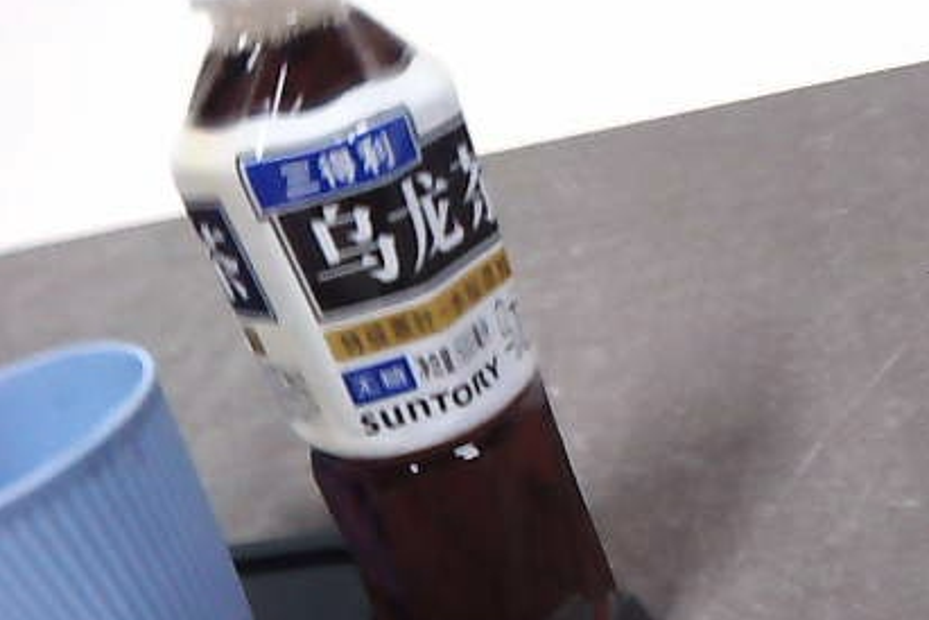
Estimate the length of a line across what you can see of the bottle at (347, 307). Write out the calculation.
Physical span ≈ 5.6 cm
Edge pixels: (253, 351), (500, 237)
Span in the image = √((500 - 253)² + (351 - 237)²) = 272 px
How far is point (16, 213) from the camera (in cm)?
76.2
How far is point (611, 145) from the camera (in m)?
0.670
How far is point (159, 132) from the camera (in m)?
0.717
